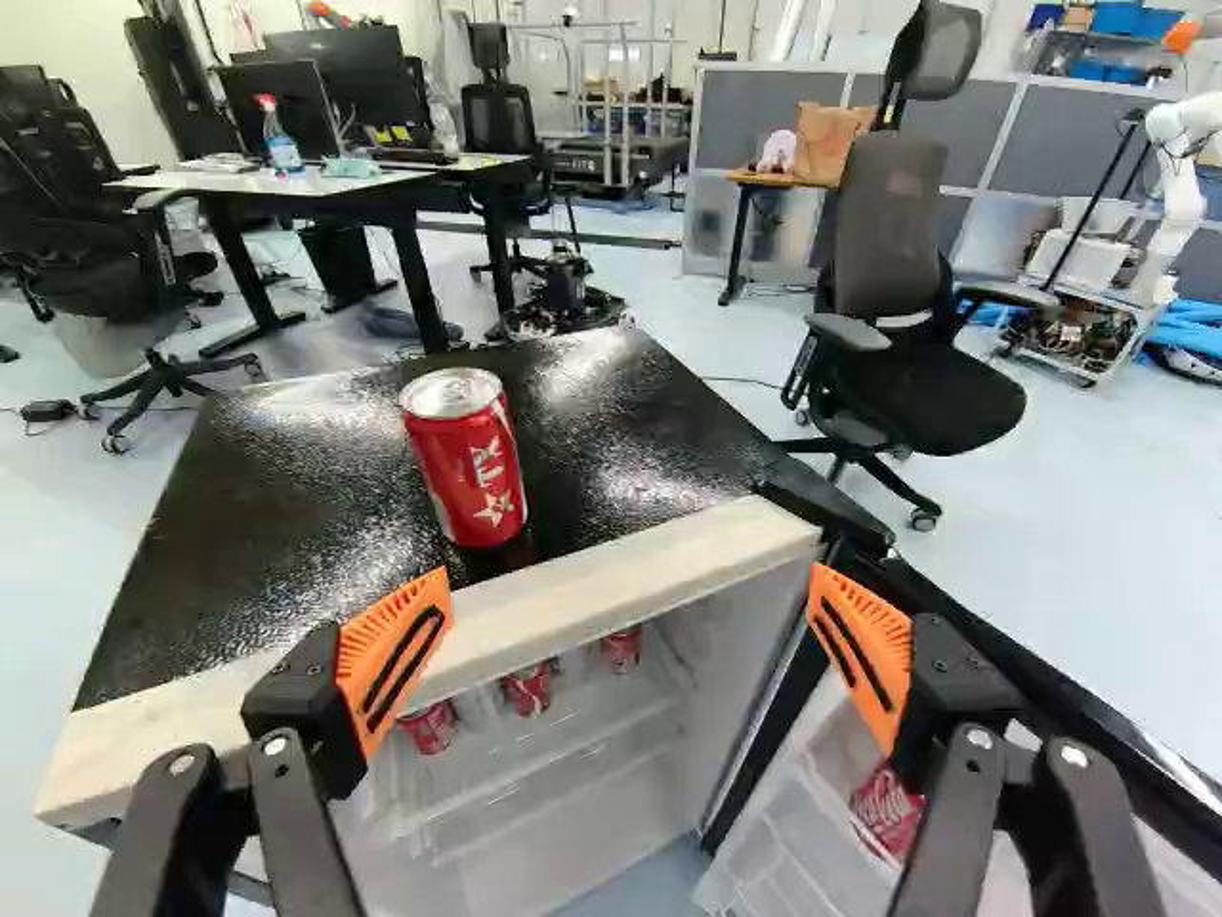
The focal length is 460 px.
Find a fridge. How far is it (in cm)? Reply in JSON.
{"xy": [230, 547], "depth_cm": 29.0}
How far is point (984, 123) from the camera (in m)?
2.38
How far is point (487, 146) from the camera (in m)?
2.17
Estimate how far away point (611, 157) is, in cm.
500.0
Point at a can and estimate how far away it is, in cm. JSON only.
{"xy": [466, 459], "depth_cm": 25.1}
